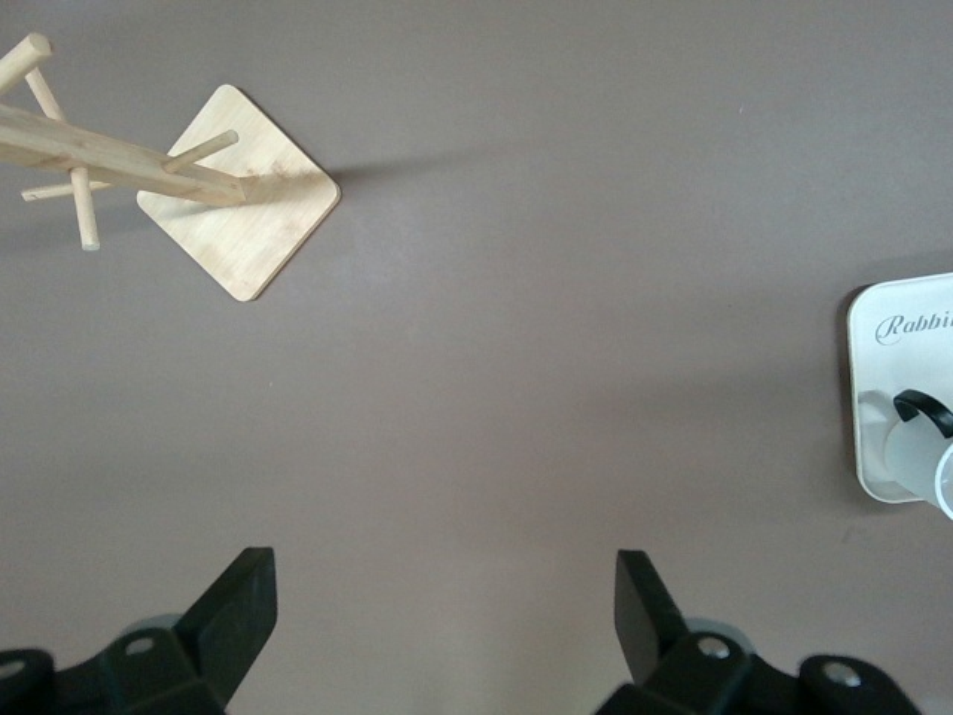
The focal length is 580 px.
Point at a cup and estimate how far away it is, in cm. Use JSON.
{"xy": [918, 447], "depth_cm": 52.0}
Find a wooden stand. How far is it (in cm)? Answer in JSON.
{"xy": [236, 194], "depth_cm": 56.6}
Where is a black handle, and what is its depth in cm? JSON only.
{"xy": [912, 402], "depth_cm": 51.5}
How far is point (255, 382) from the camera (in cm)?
62.4
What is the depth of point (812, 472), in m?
0.58
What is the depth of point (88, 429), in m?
0.65
